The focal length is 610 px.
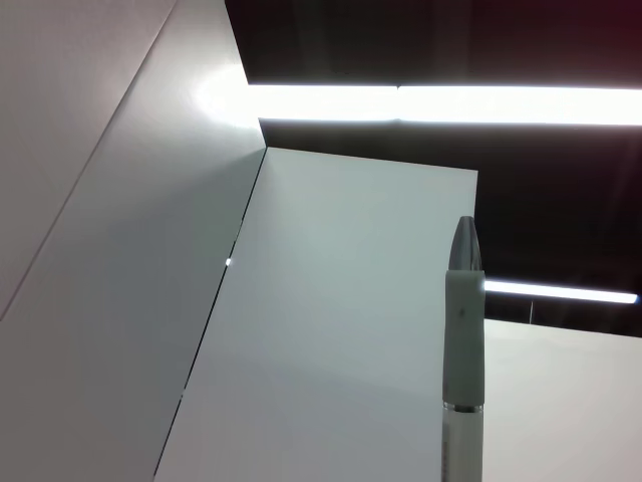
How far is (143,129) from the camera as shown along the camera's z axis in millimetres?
745

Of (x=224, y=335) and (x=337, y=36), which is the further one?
(x=337, y=36)

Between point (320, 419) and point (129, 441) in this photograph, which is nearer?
point (129, 441)

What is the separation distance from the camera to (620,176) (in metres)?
3.447

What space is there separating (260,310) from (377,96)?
2.362 m

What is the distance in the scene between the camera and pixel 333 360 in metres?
0.937

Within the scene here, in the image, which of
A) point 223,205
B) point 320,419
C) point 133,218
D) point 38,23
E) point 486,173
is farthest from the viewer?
point 486,173

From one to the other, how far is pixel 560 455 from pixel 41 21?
9.656 ft

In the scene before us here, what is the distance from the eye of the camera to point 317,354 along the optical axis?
0.945m

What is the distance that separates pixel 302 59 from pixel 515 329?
194.5 cm

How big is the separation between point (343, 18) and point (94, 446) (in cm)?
296.9

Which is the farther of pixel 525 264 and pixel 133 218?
pixel 525 264

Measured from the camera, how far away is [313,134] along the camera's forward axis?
4.041 m

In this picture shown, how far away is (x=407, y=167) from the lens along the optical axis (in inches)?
44.92

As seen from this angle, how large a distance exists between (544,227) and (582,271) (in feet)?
1.904

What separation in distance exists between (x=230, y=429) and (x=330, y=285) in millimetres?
277

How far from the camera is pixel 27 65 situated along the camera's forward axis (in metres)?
0.544

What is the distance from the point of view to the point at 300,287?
40.00 inches

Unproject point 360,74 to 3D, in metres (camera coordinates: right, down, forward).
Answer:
(0.268, -0.980, 3.559)

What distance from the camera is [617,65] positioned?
9.784ft

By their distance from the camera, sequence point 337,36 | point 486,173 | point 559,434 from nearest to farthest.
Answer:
point 559,434 → point 337,36 → point 486,173

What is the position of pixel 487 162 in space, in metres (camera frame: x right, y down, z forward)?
(1.044, -0.493, 3.713)

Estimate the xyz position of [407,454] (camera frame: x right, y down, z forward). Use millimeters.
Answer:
(128, 289, 844)
